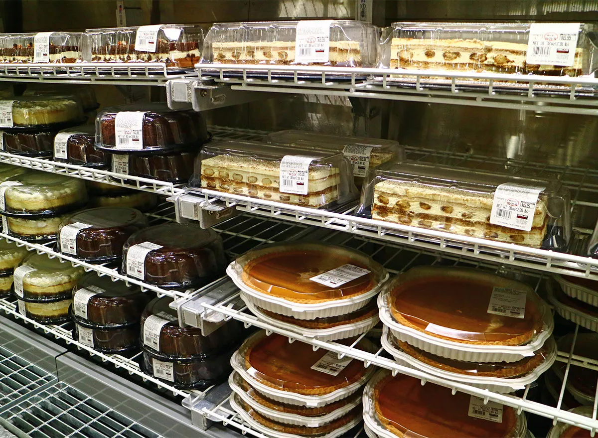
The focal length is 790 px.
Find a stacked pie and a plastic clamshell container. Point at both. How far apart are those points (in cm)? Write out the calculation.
Stacked pie: at (467, 327), depth ≈ 134.2 cm
Plastic clamshell container: at (467, 204), depth ≈ 129.2 cm
Difference in the image plane ≈ 21.0 cm
Depth difference = 134.2 - 129.2 = 5.0 cm
Distance = √(difference in the image plane² + depth difference²) = √(21.0² + 5.0²) = 21.6 cm
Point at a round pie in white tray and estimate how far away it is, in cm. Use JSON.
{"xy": [469, 378], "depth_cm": 129.9}
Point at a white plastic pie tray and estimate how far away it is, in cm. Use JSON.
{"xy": [465, 348], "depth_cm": 129.1}
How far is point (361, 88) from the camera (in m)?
1.32
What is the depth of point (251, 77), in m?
1.46
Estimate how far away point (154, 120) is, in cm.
162.7
